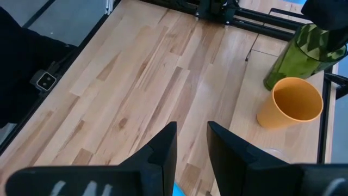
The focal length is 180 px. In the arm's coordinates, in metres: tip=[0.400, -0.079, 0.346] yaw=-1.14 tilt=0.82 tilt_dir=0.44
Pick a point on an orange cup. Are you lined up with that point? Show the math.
Orange cup: pixel (291, 103)
Spot straight below the gripper: (183, 170)
Offset right in the image: about 0.233 m
Offset up in the image: about 0.125 m
Image right, in the arm's axes = (cos(yaw), sin(yaw)) = (cos(-1.14), sin(-1.14)) = (0.418, -0.909)
Image up, in the arm's axes = (-sin(yaw), cos(yaw)) = (0.909, 0.418)
Move = offset right * image right + offset up * image up = 0.233 * (0.418, -0.909) + 0.125 * (0.909, 0.418) = (0.211, -0.160) m
Goal = tip + move = (0.400, -0.079) + (0.211, -0.160) = (0.611, -0.239) m
Length of the move = sqrt(0.211^2 + (-0.160)^2) = 0.265 m
Lined up (within 0.02 m)? 0.265 >= 0.02, so no
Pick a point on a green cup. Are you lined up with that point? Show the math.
Green cup: pixel (304, 52)
Spot straight below the gripper: (183, 170)
Offset right in the image: about 0.240 m
Offset up in the image: about 0.204 m
Image right, in the arm's axes = (cos(yaw), sin(yaw)) = (cos(-1.14), sin(-1.14)) = (0.418, -0.909)
Image up, in the arm's axes = (-sin(yaw), cos(yaw)) = (0.909, 0.418)
Move = offset right * image right + offset up * image up = 0.240 * (0.418, -0.909) + 0.204 * (0.909, 0.418) = (0.286, -0.133) m
Goal = tip + move = (0.400, -0.079) + (0.286, -0.133) = (0.686, -0.212) m
Length of the move = sqrt(0.286^2 + (-0.133)^2) = 0.315 m
Lined up (within 0.02 m)? 0.315 >= 0.02, so no
